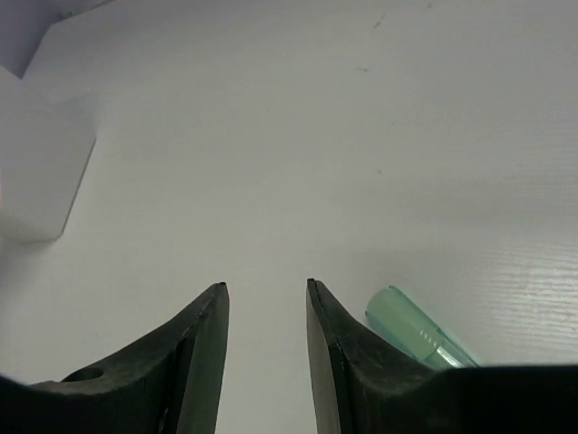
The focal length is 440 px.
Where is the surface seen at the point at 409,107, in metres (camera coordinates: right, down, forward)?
(0.093, -0.084, 0.340)

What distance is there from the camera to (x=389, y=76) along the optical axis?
0.364m

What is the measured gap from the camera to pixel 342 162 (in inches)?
13.59

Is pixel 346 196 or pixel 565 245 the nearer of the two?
pixel 565 245

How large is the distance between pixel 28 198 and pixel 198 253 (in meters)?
0.218

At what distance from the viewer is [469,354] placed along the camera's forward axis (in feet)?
0.791

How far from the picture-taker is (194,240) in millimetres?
382

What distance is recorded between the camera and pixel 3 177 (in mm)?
430

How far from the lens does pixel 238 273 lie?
0.342 meters

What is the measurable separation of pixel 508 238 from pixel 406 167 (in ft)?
0.284

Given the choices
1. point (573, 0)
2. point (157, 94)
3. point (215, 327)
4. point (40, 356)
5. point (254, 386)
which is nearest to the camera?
point (215, 327)

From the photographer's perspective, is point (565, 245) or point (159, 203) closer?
point (565, 245)

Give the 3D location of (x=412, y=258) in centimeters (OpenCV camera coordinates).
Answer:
(8.0, 2.7, 28.3)

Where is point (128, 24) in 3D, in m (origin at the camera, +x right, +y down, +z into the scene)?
(-0.237, -0.283, 0.646)

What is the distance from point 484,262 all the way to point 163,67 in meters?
0.445

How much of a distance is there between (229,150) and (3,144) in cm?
23.4

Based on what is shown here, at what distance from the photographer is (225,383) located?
30.3cm

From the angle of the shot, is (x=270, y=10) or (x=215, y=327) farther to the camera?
(x=270, y=10)

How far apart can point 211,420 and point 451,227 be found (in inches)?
8.50

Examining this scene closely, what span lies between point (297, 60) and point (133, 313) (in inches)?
11.11

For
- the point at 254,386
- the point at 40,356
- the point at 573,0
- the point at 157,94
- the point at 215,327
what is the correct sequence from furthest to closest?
the point at 157,94
the point at 40,356
the point at 573,0
the point at 254,386
the point at 215,327

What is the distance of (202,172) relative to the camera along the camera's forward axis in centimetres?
41.9

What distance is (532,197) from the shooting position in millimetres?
266
